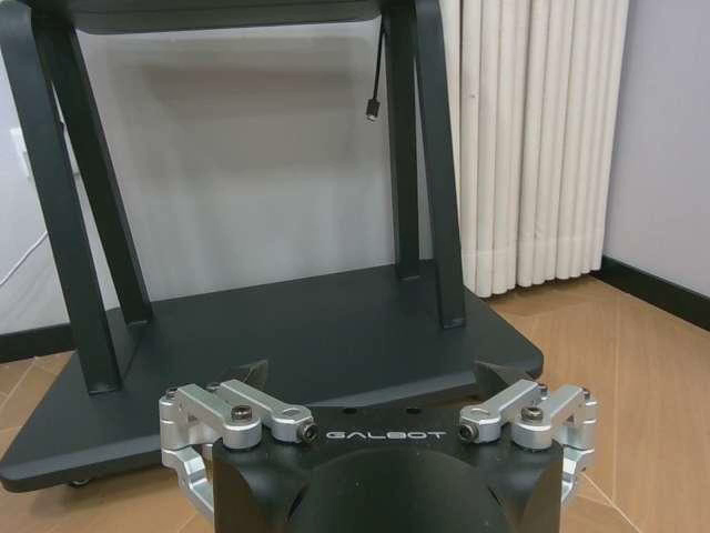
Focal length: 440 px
Tell which is farther away: pixel [145, 375] or pixel [505, 197]. Format: JSON
=> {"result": "pixel [505, 197]"}
Tell which is farther away: pixel [500, 98] or pixel [595, 210]. Format: JSON
=> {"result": "pixel [595, 210]"}
Which of pixel [176, 260] or pixel [386, 30] is the shorter distance from the camera? Format: JSON
=> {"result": "pixel [386, 30]"}
Give an estimate of the distance between pixel [595, 210] and pixel [505, 197]. [meters] A rough figure will do. Format: JSON
=> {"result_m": 0.23}
What distance is pixel [647, 94] from the camera at (meters)? A rough figure will do. Format: JSON
=> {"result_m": 0.81}
